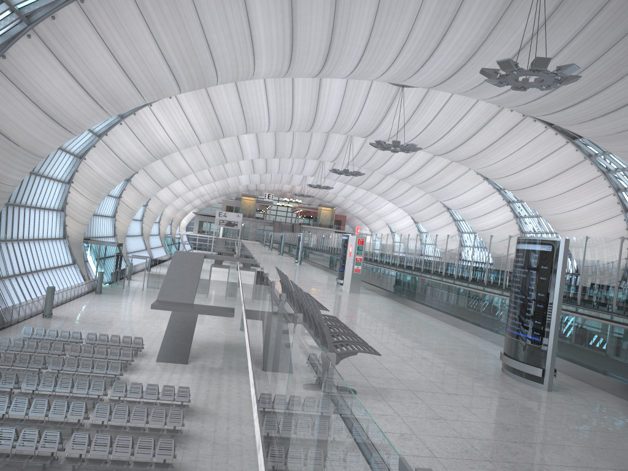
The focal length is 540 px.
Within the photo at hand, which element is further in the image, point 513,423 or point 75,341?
point 75,341

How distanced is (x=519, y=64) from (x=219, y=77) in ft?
53.4

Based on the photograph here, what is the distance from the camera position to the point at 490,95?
3390cm

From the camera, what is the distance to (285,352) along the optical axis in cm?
318

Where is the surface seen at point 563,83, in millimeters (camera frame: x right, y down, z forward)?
(10327, -6272, 22474)

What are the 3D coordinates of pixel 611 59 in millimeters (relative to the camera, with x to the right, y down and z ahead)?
(15103, -8962, 27643)

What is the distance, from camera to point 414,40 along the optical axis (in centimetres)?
2783

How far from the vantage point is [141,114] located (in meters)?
41.4

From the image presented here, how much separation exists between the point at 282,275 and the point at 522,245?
3.92 m

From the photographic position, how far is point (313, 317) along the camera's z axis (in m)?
6.14

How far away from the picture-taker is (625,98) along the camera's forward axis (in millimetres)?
30006

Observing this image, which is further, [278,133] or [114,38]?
[278,133]

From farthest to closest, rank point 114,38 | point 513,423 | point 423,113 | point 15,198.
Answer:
point 423,113
point 15,198
point 114,38
point 513,423

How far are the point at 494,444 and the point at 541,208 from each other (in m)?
53.1

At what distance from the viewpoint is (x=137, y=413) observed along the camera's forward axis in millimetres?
16589

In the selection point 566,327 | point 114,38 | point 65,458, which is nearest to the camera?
point 566,327

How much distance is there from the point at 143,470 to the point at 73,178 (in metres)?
33.8

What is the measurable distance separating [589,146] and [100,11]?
37968 millimetres

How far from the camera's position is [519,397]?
6.17 metres

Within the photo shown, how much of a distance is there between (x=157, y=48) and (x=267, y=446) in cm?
2534

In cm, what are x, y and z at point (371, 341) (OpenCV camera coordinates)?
(91, 169, 862)

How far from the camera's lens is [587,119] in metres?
33.2

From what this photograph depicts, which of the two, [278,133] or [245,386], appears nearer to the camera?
[245,386]
